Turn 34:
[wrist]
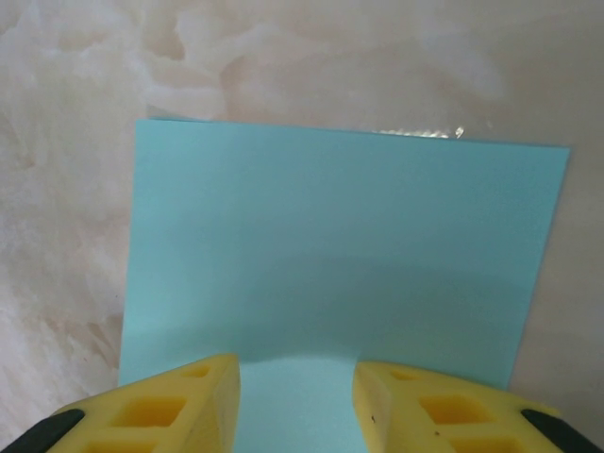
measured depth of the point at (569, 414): 7.0 cm
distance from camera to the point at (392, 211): 7.5 cm
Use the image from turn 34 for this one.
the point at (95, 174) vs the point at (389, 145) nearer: the point at (389, 145)
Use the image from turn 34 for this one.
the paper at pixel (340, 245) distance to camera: 8.3 cm
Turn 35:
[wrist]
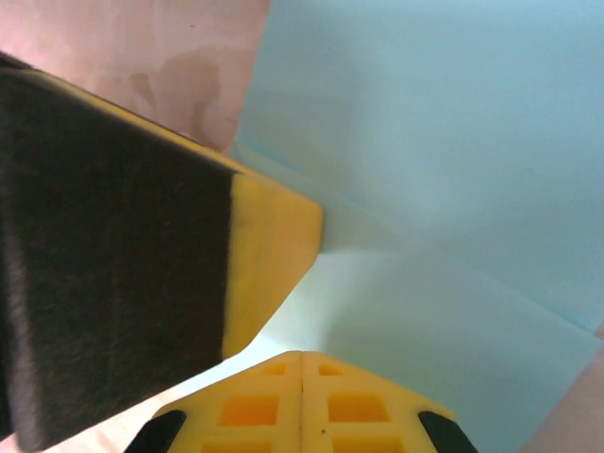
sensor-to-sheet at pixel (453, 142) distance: 7.9 cm
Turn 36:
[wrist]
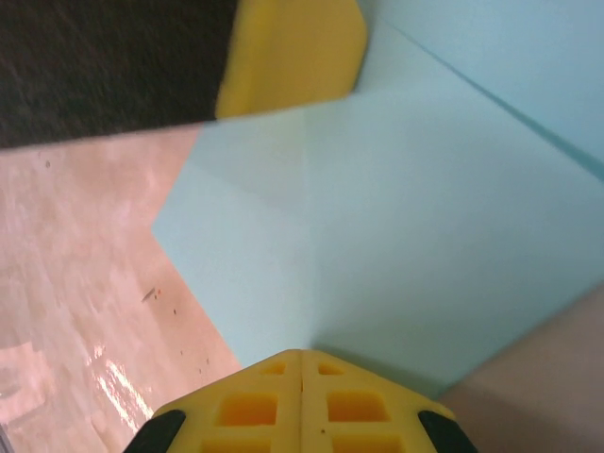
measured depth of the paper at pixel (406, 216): 7.9 cm
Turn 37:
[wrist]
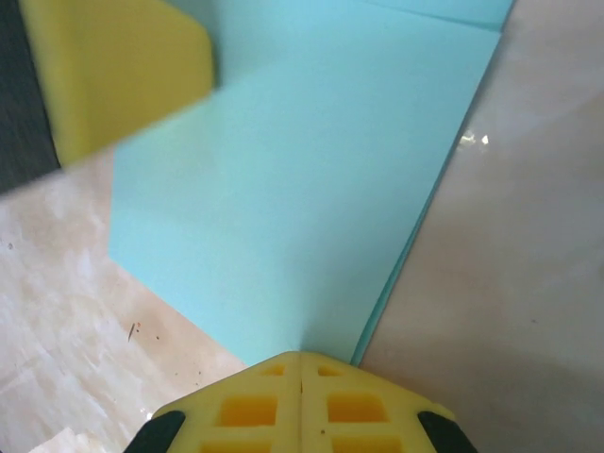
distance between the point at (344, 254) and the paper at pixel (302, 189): 1.7 cm
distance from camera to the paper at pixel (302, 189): 8.2 cm
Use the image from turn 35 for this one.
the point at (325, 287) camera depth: 9.9 cm
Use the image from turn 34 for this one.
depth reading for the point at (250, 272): 9.8 cm
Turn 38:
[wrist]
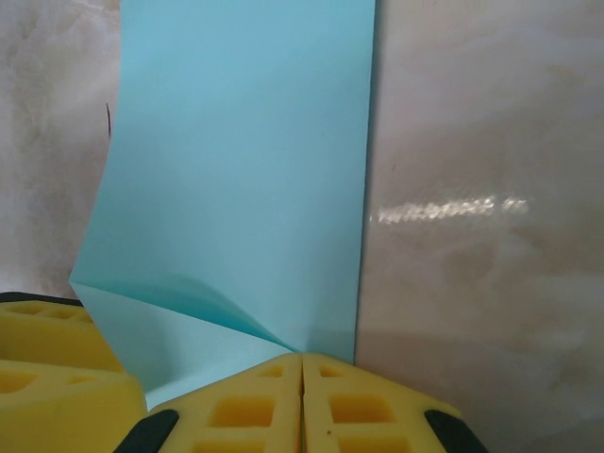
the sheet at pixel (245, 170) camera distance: 9.9 cm
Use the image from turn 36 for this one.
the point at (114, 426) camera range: 14.8 cm
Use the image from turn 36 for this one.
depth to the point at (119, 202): 14.0 cm
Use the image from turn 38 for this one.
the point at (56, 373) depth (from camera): 9.0 cm
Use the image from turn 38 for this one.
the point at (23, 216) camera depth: 19.4 cm
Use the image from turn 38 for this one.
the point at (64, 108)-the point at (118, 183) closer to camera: the point at (118, 183)
